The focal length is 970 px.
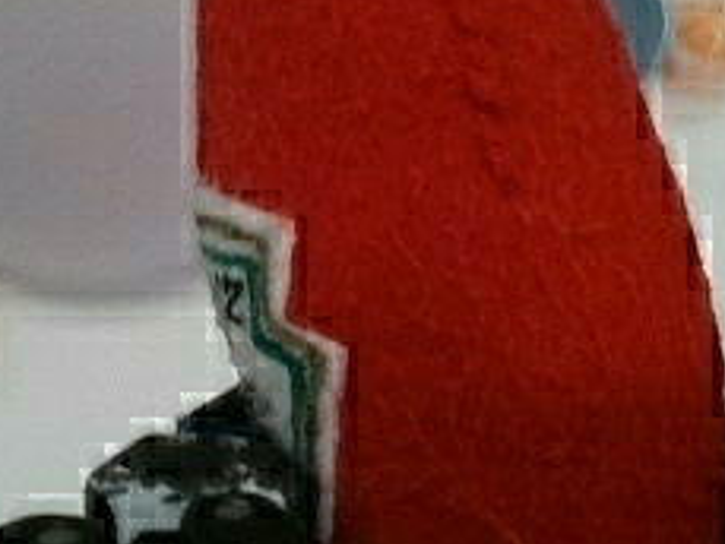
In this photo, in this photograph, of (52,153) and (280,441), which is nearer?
(280,441)

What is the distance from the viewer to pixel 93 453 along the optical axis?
501 millimetres

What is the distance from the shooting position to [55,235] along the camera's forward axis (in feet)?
1.573

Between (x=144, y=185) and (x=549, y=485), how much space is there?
384 millimetres

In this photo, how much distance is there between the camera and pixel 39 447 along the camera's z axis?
0.498 meters

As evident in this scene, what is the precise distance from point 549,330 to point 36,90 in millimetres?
402

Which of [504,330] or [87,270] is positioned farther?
[87,270]

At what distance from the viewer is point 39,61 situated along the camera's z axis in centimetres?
46.8

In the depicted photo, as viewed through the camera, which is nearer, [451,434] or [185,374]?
[451,434]

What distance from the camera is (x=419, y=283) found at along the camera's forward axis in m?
0.124

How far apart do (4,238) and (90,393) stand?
9.1 centimetres

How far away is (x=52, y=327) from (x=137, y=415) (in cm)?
6.4

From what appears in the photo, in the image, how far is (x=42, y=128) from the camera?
0.473 meters

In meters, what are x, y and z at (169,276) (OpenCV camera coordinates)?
(-0.098, 0.003, 0.491)

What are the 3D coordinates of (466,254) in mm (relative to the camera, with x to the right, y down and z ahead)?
(13, -2, 125)

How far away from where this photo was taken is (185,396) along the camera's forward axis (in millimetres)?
503

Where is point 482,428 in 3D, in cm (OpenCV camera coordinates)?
(1.5, 2.0, 12.6)

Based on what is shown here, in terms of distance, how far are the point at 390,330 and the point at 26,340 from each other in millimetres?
407

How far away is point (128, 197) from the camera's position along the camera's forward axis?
0.483 metres

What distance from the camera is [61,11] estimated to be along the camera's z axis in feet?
1.523
